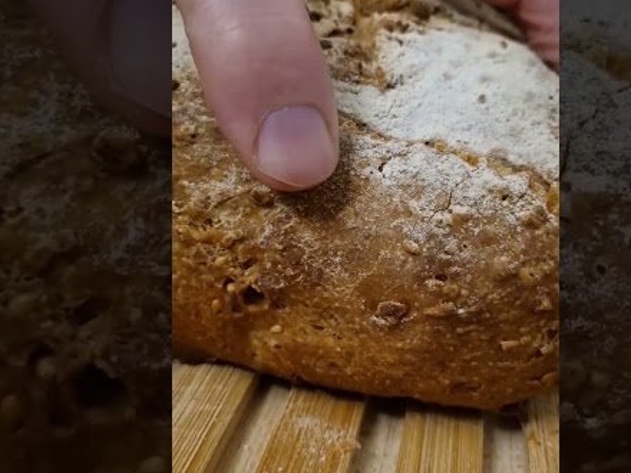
**Question:** i need the depth for the rustic bread loaf near (x=387, y=211)
Measure in metres.
**Answer:** I'd say 0.320 metres.

